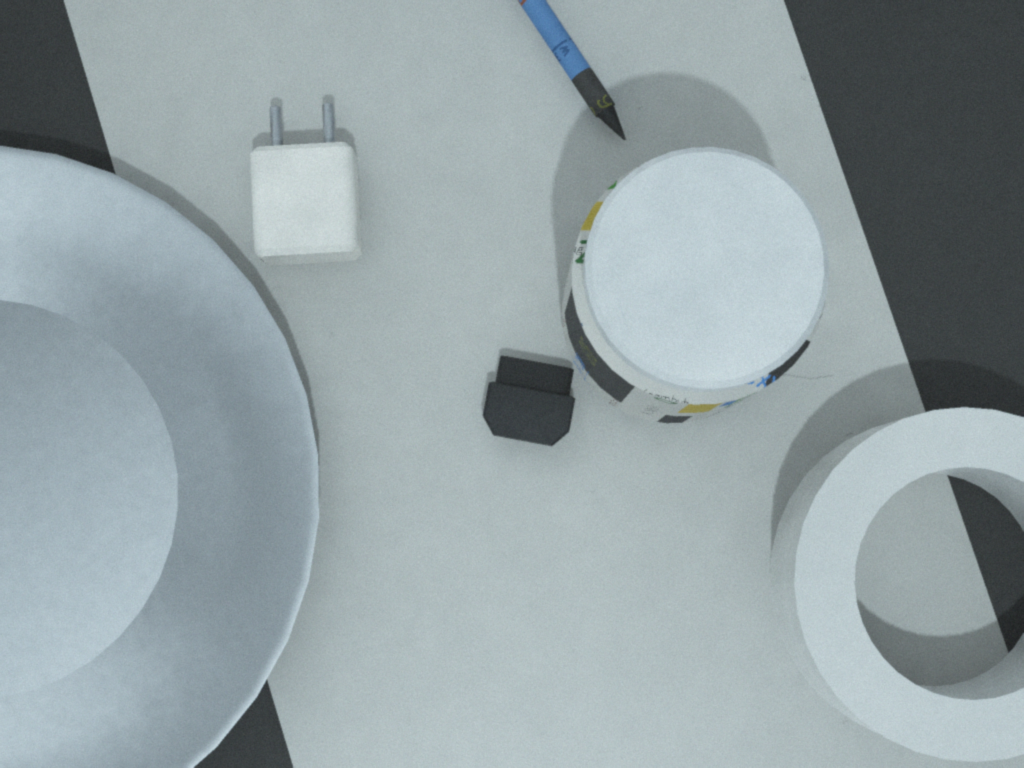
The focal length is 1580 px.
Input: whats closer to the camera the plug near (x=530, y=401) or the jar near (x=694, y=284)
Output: I'd say the jar.
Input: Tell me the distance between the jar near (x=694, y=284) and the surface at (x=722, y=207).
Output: Best guess: 2.5 centimetres.
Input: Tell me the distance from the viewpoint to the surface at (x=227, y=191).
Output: Depth: 58.0 centimetres.
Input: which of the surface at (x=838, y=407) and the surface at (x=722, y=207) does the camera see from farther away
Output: The surface at (x=838, y=407), it's more distant.
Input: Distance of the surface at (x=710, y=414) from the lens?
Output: Depth: 54.4 centimetres.
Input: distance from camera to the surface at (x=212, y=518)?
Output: Around 56.0 centimetres.
